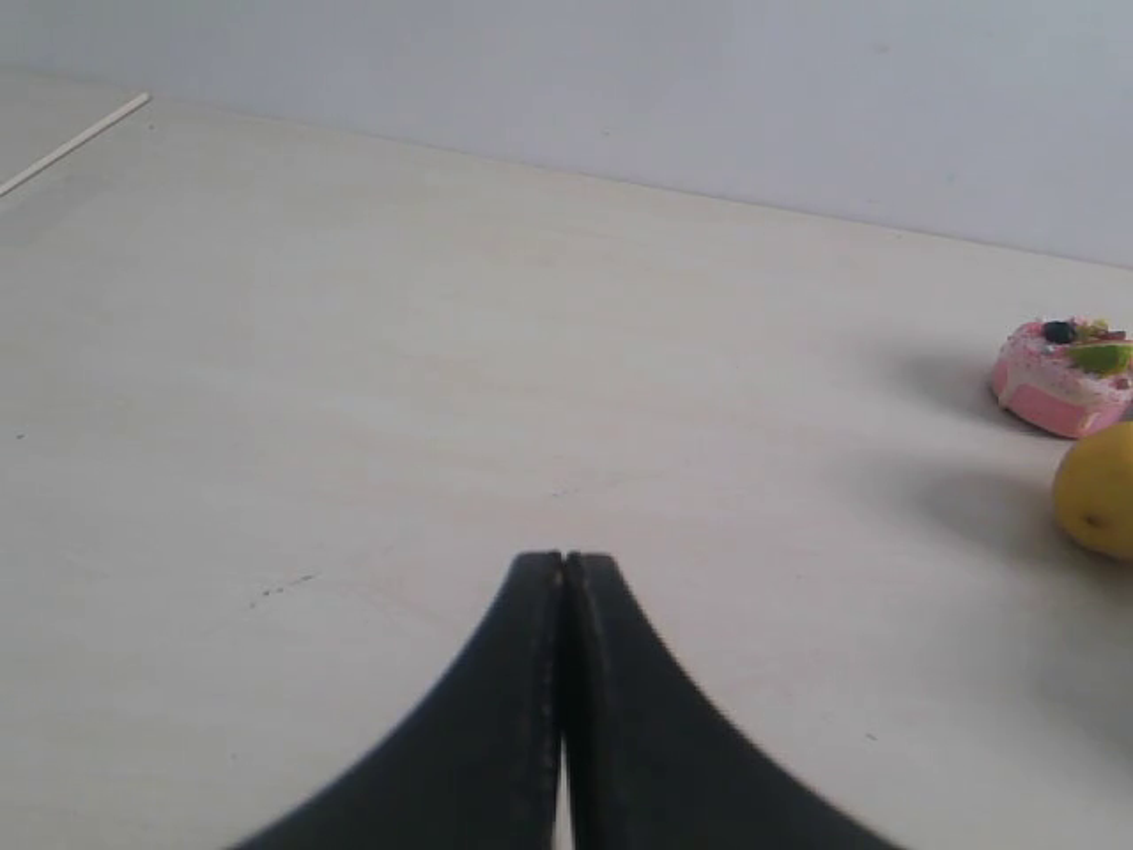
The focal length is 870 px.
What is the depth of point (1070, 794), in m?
0.284
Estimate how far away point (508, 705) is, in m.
0.078
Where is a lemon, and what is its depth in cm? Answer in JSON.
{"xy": [1098, 494], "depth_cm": 35.7}
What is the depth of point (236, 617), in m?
0.307
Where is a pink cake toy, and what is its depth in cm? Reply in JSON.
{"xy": [1061, 376], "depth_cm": 43.3}
